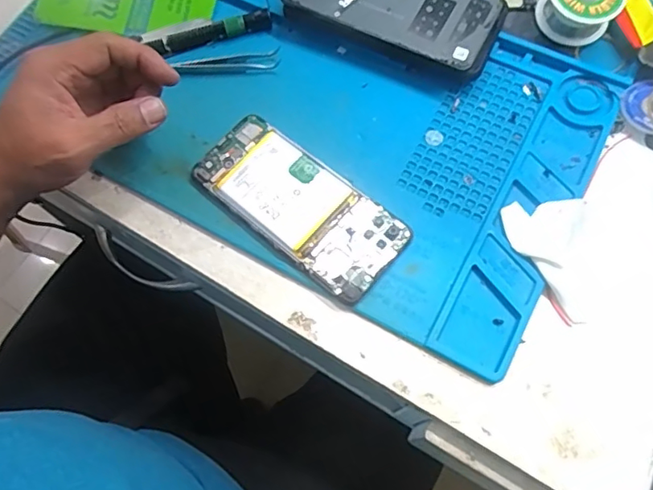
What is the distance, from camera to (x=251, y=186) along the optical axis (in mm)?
389

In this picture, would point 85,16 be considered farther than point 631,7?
Yes

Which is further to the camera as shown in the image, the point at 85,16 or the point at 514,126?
the point at 85,16

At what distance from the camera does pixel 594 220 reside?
0.377 m

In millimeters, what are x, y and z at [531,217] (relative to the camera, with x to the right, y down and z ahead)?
(139, -19, 377)

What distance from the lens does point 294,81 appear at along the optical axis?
0.429 meters

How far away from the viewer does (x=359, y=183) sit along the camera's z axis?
15.61 inches

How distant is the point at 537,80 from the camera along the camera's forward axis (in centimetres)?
41.9

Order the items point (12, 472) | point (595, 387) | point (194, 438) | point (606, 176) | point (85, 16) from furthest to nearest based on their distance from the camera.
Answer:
point (194, 438) → point (85, 16) → point (606, 176) → point (595, 387) → point (12, 472)

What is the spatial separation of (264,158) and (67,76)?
144 mm

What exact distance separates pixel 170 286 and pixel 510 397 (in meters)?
0.279

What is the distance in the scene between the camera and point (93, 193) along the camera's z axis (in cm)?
40.7

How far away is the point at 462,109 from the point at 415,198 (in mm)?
84

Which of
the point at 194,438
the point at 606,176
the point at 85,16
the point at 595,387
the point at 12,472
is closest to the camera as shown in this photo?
the point at 12,472

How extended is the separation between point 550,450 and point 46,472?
297 mm

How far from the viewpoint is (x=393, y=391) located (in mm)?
348

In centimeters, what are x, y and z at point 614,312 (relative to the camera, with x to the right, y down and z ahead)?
(18.3, 4.3, 35.9)

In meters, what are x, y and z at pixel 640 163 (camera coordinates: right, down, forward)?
(0.222, -0.058, 0.397)

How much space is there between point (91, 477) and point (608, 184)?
389mm

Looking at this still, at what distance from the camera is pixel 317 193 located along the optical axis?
0.385 metres

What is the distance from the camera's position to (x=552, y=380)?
347 millimetres

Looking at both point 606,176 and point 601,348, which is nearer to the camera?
point 601,348

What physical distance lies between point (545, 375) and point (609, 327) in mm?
53
